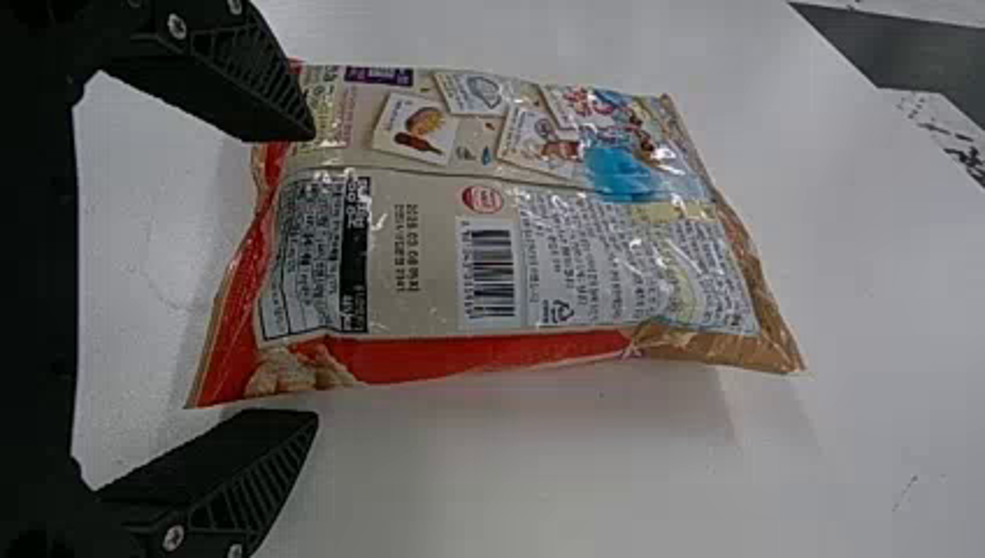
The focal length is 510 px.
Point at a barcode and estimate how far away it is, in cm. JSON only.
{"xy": [486, 256], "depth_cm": 17.4}
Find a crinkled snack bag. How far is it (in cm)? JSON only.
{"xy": [498, 229], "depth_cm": 18.0}
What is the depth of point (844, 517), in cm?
18.9
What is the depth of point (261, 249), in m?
0.176
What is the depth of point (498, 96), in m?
0.230
